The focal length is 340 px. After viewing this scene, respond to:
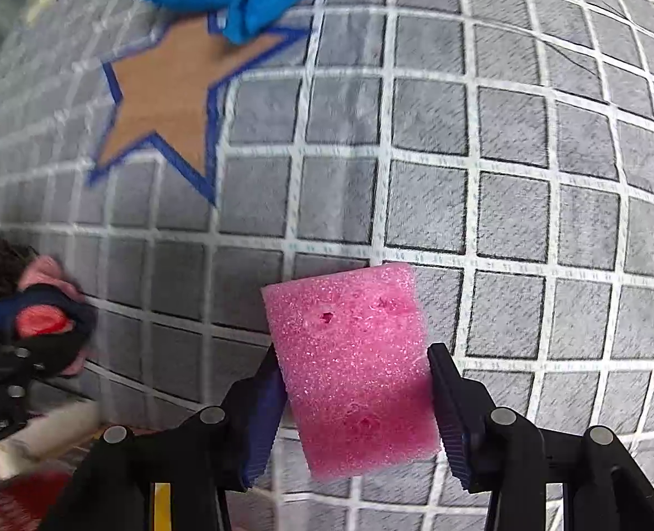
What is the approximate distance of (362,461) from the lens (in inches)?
3.90

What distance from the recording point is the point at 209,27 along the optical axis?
0.155 meters

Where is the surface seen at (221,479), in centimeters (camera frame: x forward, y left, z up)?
(6.5, 2.5, -4.9)

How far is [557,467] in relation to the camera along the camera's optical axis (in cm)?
5.7

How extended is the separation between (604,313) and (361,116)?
0.460 feet

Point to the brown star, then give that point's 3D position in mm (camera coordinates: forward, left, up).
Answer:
(172, 90), at (158, 88, 96)

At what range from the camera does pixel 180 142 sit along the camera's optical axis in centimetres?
15.5

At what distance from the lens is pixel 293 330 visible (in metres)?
0.103

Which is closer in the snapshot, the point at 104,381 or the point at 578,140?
the point at 578,140

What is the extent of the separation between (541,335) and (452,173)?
0.078 metres

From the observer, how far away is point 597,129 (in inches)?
4.44

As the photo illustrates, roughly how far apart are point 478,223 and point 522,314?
43 mm

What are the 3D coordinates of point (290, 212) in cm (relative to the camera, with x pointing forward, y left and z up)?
(14.3, 1.6, 2.3)

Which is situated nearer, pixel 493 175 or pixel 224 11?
pixel 493 175

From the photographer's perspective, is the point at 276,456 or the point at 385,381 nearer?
the point at 385,381

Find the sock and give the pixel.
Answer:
(41, 321)

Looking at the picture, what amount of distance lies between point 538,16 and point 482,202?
4.60 inches

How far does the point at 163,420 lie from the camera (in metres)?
0.156

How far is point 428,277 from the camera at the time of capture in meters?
0.130

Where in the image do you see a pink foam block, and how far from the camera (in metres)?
(355,366), 0.101 metres
